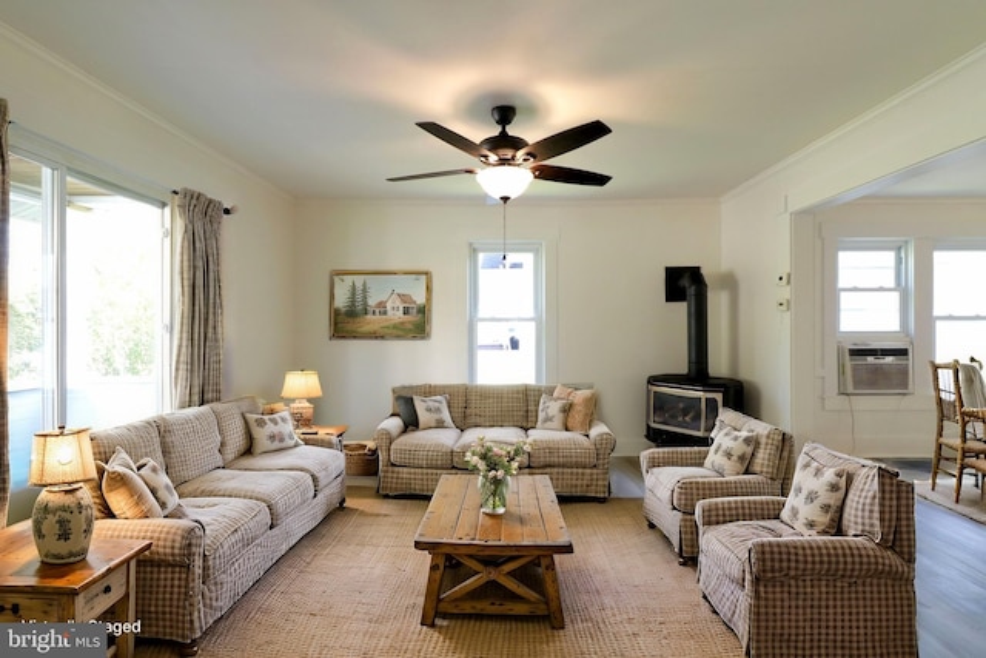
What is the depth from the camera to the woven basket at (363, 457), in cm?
503.5
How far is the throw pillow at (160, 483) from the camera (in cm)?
262.5
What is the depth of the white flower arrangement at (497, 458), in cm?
291.8
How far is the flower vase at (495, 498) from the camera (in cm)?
291.8
